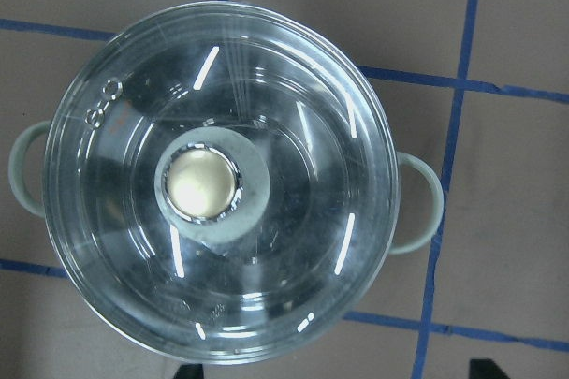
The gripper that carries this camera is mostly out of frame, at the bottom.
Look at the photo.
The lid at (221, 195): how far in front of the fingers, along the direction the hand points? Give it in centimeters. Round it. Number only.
8
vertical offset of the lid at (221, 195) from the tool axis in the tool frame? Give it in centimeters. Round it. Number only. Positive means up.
6
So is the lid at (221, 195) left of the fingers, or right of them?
left
